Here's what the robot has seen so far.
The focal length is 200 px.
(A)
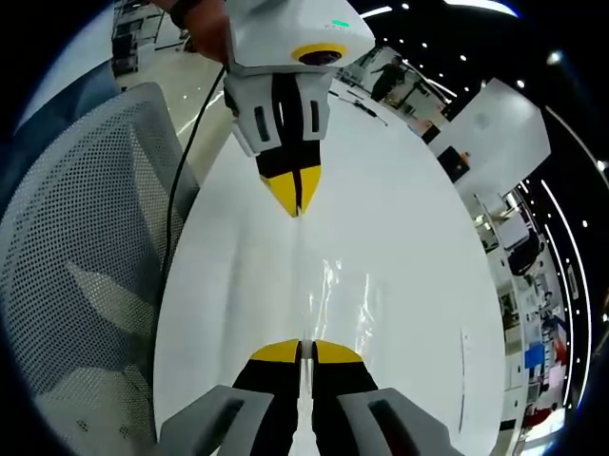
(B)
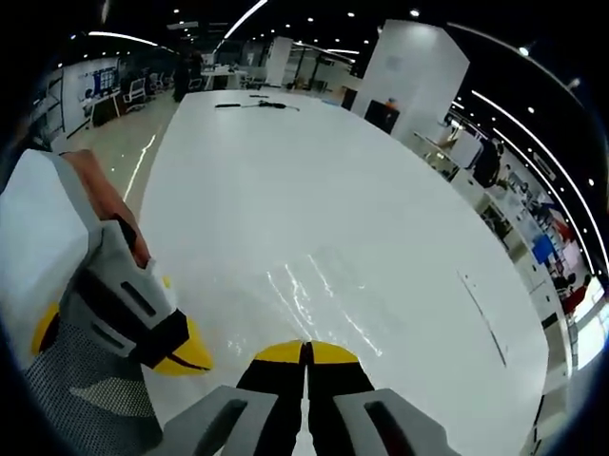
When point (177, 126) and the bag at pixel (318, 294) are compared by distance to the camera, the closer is the bag at pixel (318, 294).
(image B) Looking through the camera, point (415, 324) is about 0.26 metres away.
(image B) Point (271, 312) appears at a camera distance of 0.23 metres.
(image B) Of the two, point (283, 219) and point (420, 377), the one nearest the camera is point (420, 377).
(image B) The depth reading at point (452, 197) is 0.71 metres.
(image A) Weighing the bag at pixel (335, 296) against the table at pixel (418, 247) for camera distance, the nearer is the bag.
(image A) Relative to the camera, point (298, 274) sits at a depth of 0.25 metres.
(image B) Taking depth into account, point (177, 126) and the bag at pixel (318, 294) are 0.69 metres apart.
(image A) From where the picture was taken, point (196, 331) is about 0.17 metres away.
